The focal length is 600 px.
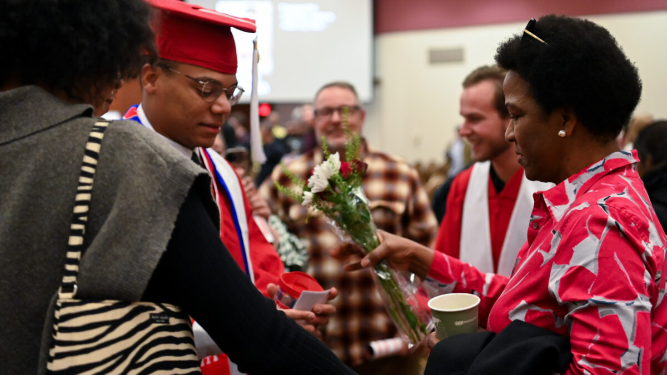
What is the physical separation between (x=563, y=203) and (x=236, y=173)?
132 cm

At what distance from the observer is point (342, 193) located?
6.11 ft

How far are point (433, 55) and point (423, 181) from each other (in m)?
4.03

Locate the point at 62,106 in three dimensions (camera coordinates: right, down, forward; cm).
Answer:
(-46, -14, 102)

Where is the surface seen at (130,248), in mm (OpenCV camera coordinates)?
(-320, 96, 948)

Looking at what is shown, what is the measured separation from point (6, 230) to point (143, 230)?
21 centimetres

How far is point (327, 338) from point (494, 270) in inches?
41.4

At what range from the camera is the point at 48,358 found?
3.08 feet

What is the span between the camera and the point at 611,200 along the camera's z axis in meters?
1.17

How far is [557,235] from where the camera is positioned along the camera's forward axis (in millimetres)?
1222

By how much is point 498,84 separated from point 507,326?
163cm

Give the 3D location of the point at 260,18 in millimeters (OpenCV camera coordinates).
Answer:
(-1197, -2788, 9938)

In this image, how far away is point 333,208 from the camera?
1.86 m

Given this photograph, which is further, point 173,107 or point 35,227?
point 173,107

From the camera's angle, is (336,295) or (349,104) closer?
(336,295)

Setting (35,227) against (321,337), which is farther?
(321,337)

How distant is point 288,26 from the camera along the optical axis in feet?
33.5

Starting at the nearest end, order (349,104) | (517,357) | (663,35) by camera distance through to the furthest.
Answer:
1. (517,357)
2. (349,104)
3. (663,35)

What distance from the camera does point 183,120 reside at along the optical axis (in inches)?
72.8

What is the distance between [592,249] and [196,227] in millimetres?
720

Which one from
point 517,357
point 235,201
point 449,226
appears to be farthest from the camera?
point 449,226

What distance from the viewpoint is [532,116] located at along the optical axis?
1360 mm

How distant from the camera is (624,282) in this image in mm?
1078
